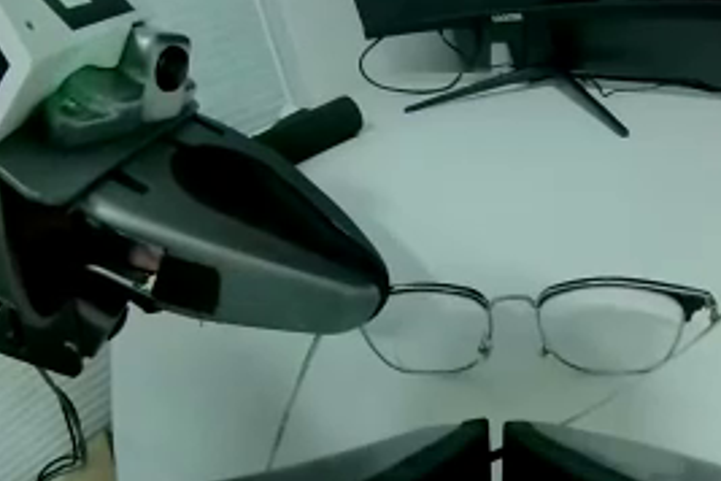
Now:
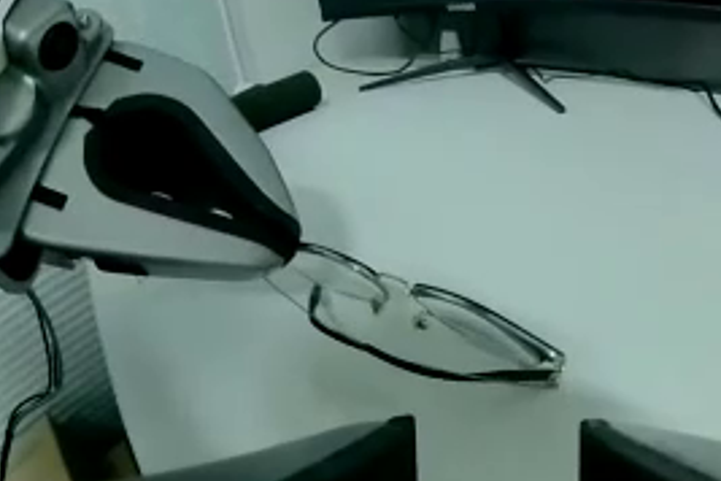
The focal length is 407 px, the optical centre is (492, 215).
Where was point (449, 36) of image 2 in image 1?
[500, 48]
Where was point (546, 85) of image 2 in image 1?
[606, 101]
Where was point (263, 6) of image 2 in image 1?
[309, 26]
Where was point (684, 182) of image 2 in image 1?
out of view
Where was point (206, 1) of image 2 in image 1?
[251, 23]
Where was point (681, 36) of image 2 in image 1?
out of view
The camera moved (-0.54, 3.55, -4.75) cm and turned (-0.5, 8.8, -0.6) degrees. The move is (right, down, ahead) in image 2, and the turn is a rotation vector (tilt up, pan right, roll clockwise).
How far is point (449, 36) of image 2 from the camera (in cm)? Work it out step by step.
Match in image 1: (500, 48)
Lens distortion: too large to triangulate
Depth by eye ≈ 66.2 cm
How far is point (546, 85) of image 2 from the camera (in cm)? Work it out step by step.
Match in image 1: (606, 101)
Lens distortion: small
Corrected for the turn = (606, 101) rotated by (0.5, -8.8, 0.6) degrees = (542, 102)
Disparity in y = 102 - 85 = 17 px
Pixels from centre = 102 - 215 = -113 px
Depth = (focal length · move down - pixels from centre · move ahead) / disparity = (407 · 3.55 - (-113) · (-4.75)) / 17 = (1444.85 - 536.75) / 17 = 908.1 / 17 = 53.4 cm
